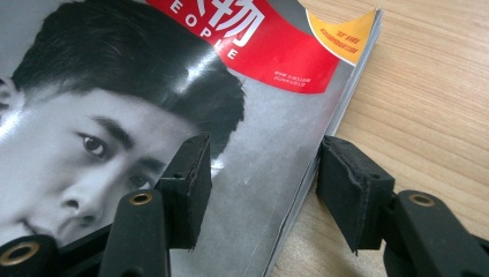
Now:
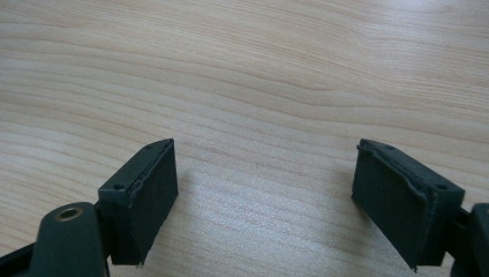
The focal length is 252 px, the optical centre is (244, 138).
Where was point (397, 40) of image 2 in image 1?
out of view
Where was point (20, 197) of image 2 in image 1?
hidden
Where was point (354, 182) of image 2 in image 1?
on the gripper
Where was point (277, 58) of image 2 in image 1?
[441, 106]
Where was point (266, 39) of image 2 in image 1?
[428, 83]
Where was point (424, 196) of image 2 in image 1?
on the gripper
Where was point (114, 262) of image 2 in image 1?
on the gripper
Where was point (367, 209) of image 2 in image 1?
on the gripper
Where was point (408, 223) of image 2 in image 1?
on the gripper
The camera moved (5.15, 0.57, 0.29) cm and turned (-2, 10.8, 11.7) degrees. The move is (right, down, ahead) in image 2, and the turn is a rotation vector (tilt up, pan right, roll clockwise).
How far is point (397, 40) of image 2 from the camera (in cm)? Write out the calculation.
Match in image 1: out of view, so can't triangulate
Estimated depth: about 14.6 cm
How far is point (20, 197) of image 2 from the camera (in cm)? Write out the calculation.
Match in image 1: hidden, so can't triangulate
Estimated depth: about 10.2 cm
